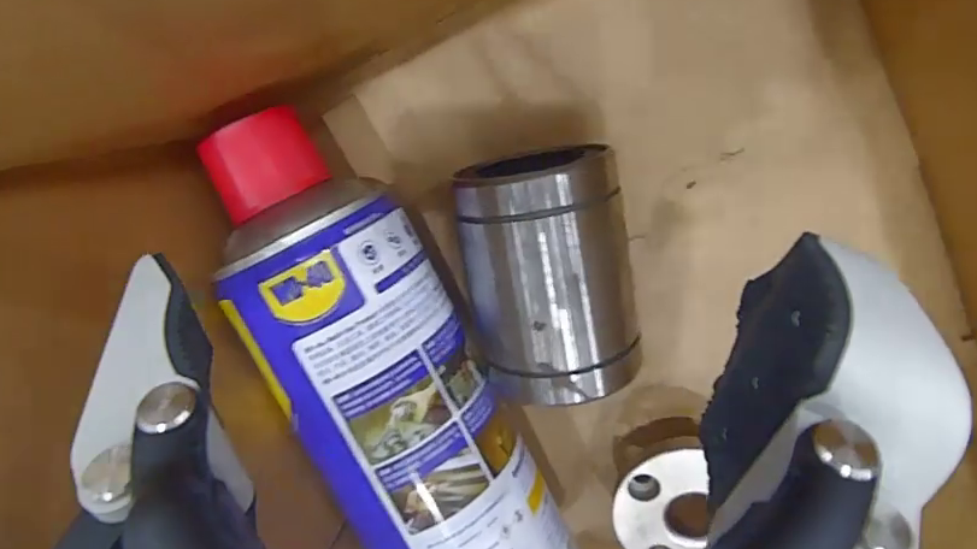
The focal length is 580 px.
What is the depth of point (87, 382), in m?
0.14
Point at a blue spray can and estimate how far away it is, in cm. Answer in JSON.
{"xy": [382, 348], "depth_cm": 16.3}
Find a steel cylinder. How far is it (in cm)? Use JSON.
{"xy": [546, 275], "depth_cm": 15.7}
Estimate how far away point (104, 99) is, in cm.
12.0
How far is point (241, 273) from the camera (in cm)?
15.9
